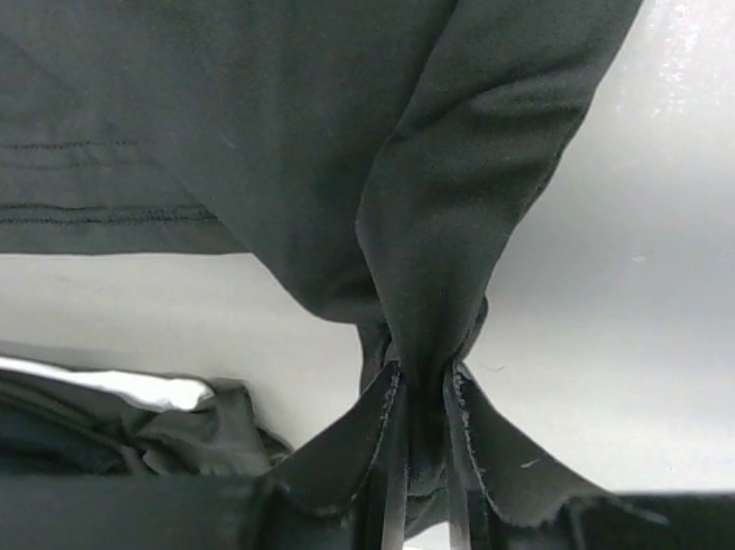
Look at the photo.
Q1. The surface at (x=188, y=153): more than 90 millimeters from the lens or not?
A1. Yes.

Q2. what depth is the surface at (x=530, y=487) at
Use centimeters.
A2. 7.2 centimeters.

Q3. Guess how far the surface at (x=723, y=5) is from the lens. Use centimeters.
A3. 12.0 centimeters.

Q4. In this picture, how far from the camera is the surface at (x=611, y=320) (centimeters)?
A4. 19.0 centimeters.

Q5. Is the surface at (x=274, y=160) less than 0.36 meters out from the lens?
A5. Yes.

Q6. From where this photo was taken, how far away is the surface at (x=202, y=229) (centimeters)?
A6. 19.8 centimeters.

